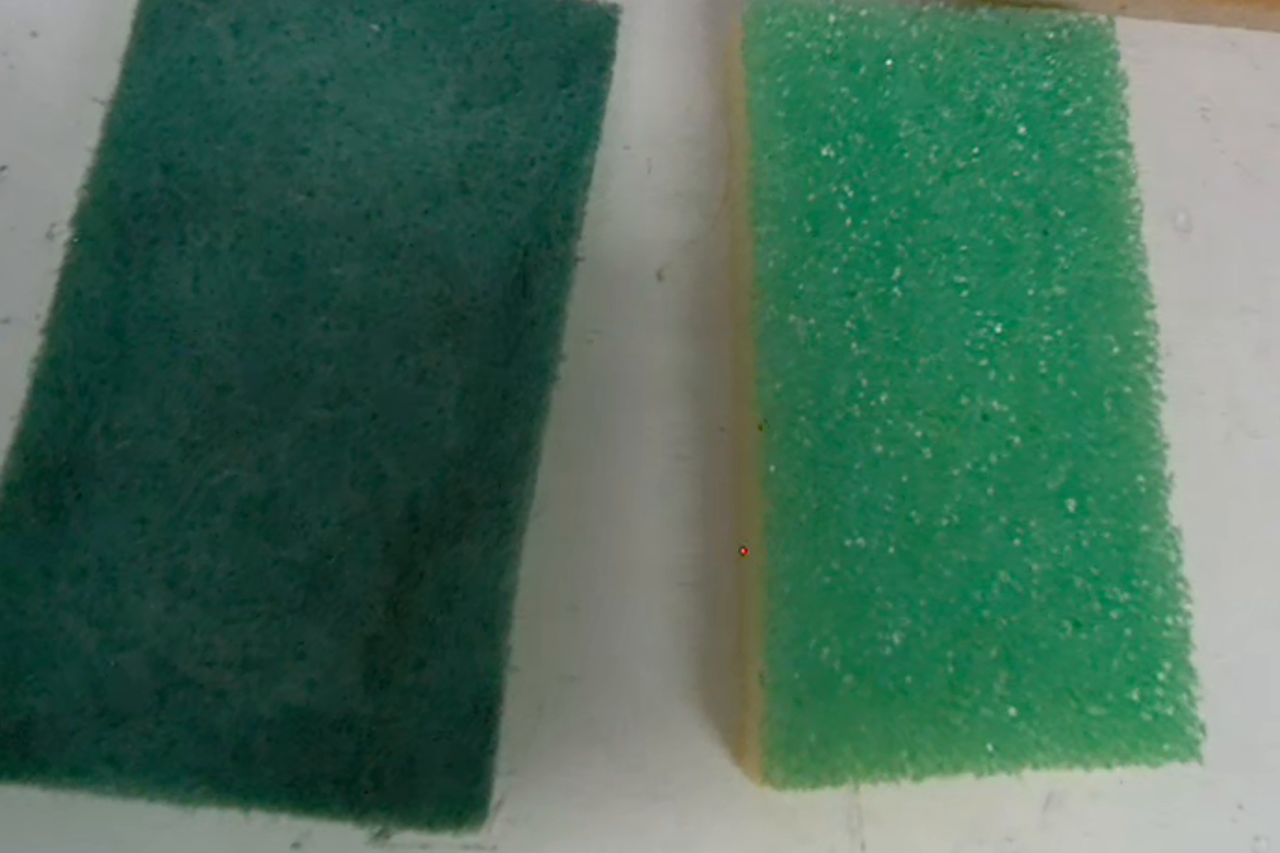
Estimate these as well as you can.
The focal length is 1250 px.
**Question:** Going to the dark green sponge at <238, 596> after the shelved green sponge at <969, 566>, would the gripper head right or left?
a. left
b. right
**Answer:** a

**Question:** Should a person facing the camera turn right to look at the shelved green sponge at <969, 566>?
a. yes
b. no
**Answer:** b

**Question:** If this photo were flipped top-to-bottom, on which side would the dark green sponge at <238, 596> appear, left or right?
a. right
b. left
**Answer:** b

